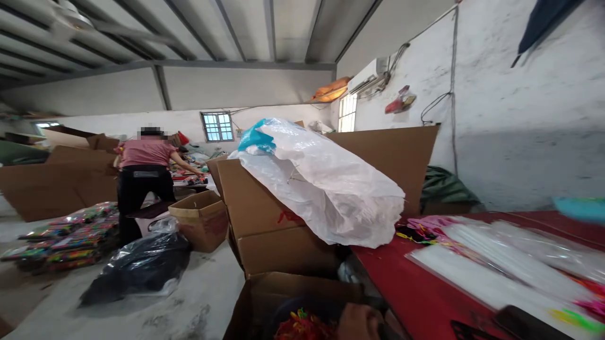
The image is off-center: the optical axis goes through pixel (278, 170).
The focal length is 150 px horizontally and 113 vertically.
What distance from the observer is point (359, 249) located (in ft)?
1.860

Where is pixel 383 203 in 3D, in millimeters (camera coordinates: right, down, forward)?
(205, 86, 293)

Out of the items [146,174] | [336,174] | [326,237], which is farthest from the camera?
[146,174]

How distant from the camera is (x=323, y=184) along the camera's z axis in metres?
0.283

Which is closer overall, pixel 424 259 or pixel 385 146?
pixel 424 259

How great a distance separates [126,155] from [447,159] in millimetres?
2731

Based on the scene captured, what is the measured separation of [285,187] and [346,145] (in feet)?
1.452

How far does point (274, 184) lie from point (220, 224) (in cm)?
125.8

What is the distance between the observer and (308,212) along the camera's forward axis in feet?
1.472

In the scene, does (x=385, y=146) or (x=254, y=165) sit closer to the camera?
(x=254, y=165)

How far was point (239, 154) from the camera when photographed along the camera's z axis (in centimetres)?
58.8

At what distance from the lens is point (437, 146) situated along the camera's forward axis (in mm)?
1379

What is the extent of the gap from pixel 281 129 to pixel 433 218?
0.970 m

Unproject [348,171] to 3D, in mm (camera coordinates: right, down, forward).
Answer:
(106, 1, 228)

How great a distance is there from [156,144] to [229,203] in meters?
1.255

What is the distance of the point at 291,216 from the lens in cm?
67.4

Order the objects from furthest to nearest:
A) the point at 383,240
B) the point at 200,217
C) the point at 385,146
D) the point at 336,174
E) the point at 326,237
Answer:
the point at 200,217
the point at 385,146
the point at 326,237
the point at 383,240
the point at 336,174

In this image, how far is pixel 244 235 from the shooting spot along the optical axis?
0.644 m

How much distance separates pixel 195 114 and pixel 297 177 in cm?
431.5

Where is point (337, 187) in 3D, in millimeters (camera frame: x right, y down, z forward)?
(101, 38, 260)

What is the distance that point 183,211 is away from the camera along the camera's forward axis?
1.158 metres

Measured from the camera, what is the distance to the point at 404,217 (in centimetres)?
79.4
